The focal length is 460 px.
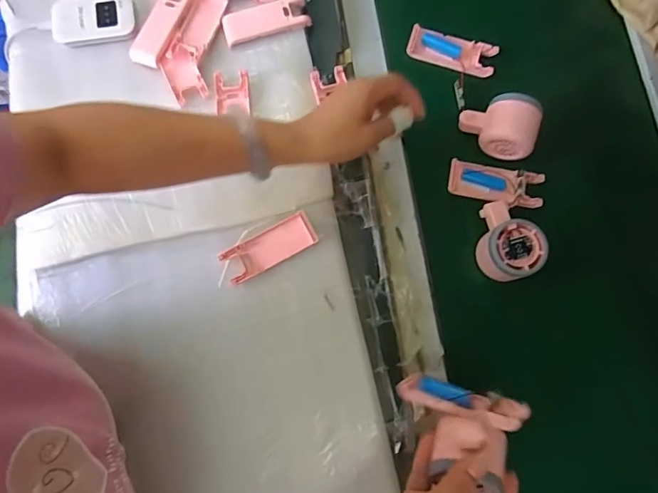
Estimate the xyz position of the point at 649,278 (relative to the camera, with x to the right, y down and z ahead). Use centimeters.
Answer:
(46.5, 4.7, 66.2)

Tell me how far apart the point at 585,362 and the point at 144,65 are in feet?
2.441

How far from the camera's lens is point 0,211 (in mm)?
285

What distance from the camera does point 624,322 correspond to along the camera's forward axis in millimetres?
677

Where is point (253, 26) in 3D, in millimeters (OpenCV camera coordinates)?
(-90, -264, 547)

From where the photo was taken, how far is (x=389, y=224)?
509mm

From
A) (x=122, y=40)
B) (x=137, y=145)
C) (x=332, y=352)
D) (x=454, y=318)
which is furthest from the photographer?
(x=454, y=318)

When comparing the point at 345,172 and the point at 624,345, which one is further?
the point at 624,345

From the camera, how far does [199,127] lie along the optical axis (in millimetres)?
369

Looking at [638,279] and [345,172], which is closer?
[345,172]

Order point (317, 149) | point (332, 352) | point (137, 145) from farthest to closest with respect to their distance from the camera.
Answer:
1. point (332, 352)
2. point (317, 149)
3. point (137, 145)

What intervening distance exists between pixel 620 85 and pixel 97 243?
2.290 feet

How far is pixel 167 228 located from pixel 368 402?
28.5cm

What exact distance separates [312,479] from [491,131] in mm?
410

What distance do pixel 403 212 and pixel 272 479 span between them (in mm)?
312

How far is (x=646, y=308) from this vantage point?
663mm

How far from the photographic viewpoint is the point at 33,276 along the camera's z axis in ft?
1.622

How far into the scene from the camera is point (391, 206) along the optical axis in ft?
1.682

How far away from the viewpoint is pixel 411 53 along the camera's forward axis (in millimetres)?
551

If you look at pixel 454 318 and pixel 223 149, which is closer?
pixel 223 149

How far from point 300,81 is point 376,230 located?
0.647 ft

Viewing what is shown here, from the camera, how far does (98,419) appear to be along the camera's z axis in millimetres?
308

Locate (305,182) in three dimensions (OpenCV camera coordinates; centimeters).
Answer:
(-2.6, -7.1, 50.4)
